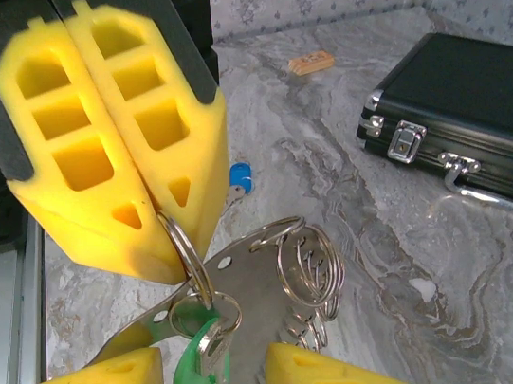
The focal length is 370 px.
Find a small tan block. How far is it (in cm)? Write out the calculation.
Pixel: (311, 62)
Edges: (289, 69), (333, 57)
Size in pixels = √((333 − 289)² + (69 − 57)²) = 46 px
Physical size ≈ 7.2 cm
Distance = focal length × physical size / size in pixels = 370 × 7.2 / 46 = 57.9 cm
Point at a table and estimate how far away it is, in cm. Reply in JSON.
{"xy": [333, 185], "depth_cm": 37.7}
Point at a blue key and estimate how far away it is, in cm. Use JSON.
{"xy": [240, 175], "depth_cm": 38.5}
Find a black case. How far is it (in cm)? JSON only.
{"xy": [461, 109], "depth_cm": 33.7}
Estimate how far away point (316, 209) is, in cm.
35.5
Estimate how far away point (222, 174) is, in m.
0.09
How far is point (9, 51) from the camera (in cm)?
8.2
